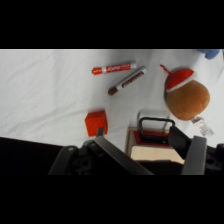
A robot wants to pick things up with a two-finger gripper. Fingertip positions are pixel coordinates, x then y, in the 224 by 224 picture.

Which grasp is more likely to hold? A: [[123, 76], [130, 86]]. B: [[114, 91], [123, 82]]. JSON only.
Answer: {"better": "A", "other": "too_narrow"}

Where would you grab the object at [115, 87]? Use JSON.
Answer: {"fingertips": [[123, 76], [130, 87]]}

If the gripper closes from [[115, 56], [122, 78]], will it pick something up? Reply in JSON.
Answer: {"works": true}

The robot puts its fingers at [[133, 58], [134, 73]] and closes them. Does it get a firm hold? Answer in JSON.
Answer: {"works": false, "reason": "off_balance"}

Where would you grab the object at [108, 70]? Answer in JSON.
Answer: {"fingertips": [[112, 61], [114, 76]]}

